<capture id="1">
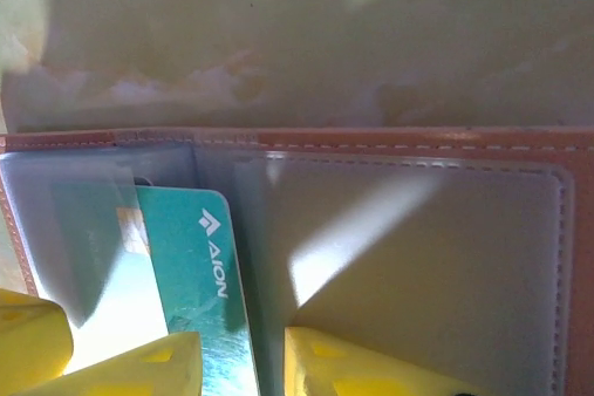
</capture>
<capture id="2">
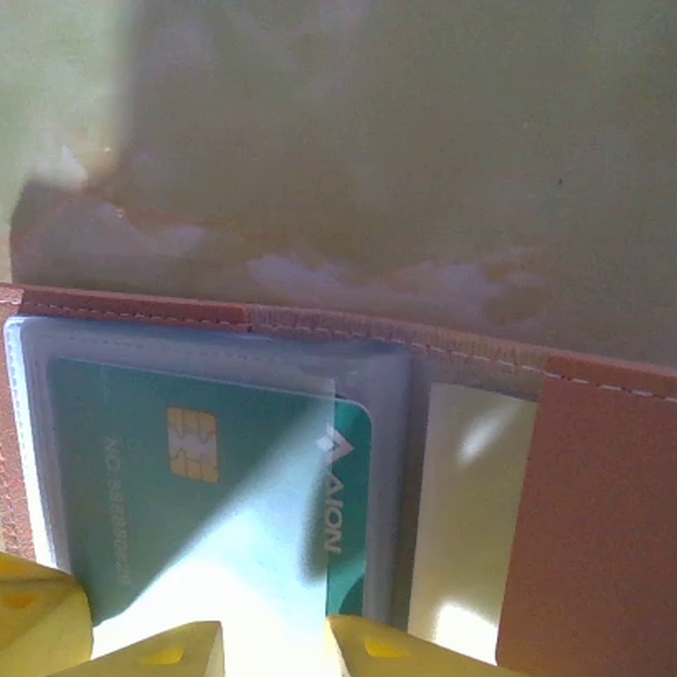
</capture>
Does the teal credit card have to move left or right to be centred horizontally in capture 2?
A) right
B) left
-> A
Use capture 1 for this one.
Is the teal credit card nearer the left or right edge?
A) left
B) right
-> A
